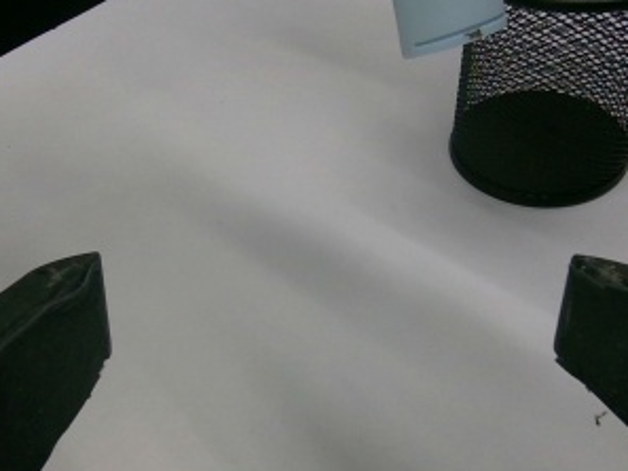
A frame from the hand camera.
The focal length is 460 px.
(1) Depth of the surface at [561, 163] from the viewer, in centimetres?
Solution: The camera is 20.6 cm from the surface at [561, 163].
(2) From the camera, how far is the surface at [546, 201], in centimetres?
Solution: Close to 21.6 cm.
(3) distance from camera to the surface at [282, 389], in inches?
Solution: About 7.1 in.
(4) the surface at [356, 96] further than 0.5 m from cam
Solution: no
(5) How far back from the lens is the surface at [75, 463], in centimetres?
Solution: Looks like 17.3 cm.
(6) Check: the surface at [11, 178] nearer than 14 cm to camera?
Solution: no
